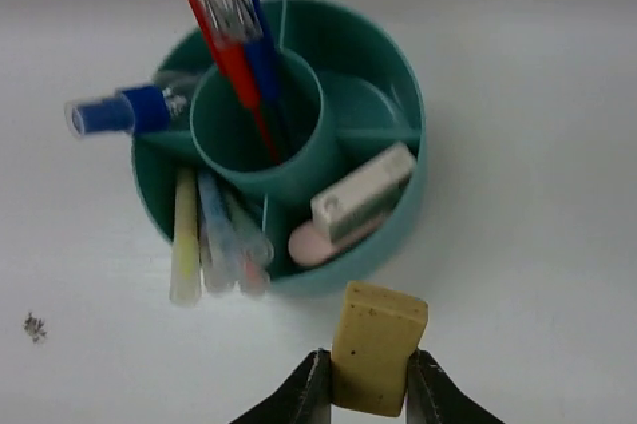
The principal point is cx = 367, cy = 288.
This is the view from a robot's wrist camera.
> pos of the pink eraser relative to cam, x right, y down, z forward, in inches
(-1.1, -0.8, 10.4)
